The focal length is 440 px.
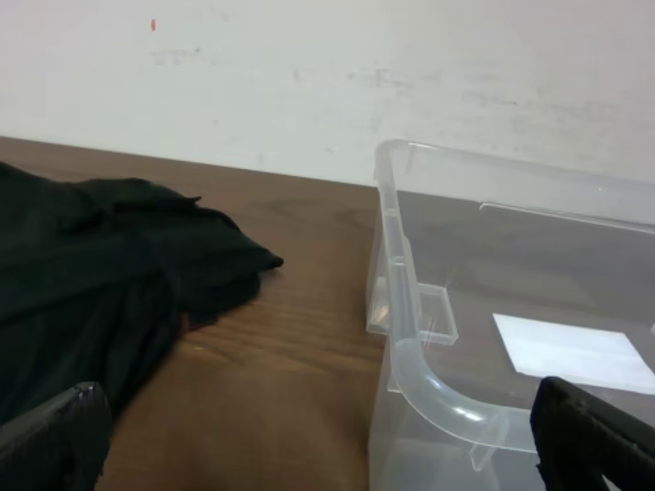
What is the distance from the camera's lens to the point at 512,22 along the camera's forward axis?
1.720 feet

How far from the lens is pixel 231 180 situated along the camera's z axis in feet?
1.873

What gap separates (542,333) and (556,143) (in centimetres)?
32.4

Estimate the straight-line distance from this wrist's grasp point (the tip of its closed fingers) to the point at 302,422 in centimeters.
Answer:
20.4

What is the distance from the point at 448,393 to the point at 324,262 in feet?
0.991

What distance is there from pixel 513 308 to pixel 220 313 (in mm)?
263

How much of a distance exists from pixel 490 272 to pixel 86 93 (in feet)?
1.734

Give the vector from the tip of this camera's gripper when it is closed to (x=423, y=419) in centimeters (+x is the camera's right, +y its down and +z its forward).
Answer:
(3.7, 2.4, 5.4)

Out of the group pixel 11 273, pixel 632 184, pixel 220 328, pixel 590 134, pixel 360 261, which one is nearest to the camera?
pixel 11 273

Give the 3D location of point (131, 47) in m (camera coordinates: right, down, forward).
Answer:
(-0.239, -0.242, 0.528)

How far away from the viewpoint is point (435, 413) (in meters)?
0.145

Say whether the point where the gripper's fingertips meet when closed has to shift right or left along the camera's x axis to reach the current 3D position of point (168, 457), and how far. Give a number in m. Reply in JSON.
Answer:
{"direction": "left", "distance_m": 0.086}

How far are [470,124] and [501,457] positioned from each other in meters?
0.501

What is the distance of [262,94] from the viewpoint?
56.0cm

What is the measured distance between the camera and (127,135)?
1.914 ft

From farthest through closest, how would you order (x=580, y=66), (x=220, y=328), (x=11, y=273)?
(x=580, y=66) > (x=220, y=328) > (x=11, y=273)

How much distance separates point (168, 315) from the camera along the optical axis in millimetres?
298

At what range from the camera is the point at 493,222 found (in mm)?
389

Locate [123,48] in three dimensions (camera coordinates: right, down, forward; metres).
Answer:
(-0.249, -0.241, 0.529)

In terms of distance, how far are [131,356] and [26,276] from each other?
0.255 ft

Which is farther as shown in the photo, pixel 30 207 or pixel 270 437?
pixel 30 207

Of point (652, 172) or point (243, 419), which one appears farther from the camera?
point (652, 172)

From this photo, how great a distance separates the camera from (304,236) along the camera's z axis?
0.482 meters

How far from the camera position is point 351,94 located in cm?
56.2

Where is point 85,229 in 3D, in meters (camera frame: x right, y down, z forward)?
(-0.171, -0.011, 0.306)

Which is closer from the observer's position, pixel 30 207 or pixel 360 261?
pixel 30 207

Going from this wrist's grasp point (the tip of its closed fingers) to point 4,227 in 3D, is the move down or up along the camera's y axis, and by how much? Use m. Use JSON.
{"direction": "up", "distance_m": 0.046}
